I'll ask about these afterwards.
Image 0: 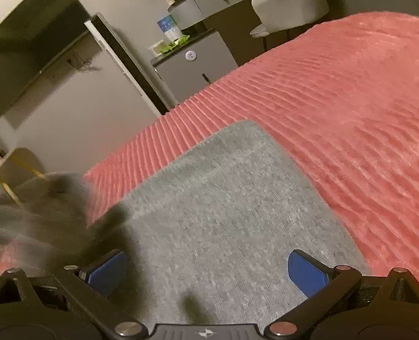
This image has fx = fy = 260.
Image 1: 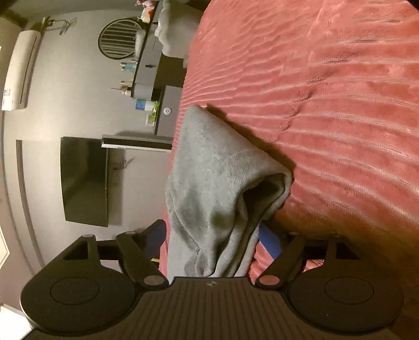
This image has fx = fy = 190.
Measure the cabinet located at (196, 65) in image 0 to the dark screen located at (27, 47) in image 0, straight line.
129.9 cm.

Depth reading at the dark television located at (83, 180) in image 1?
186.6 cm.

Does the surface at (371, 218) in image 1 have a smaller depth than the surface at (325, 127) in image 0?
Yes.

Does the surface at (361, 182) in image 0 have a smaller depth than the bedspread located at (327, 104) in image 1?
No.

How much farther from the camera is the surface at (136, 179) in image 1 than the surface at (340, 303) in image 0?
200.5 cm.

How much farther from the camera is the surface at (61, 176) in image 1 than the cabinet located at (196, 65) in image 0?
28.6 cm.

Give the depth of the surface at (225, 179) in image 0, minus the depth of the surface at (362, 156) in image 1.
13.8 cm.

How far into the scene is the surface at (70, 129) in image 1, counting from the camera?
165.2 cm.

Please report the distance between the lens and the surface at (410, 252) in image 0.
14.3 cm.

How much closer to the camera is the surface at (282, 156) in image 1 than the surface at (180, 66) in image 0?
129.3 cm.

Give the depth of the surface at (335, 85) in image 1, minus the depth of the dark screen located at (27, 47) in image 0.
-135.5 cm.

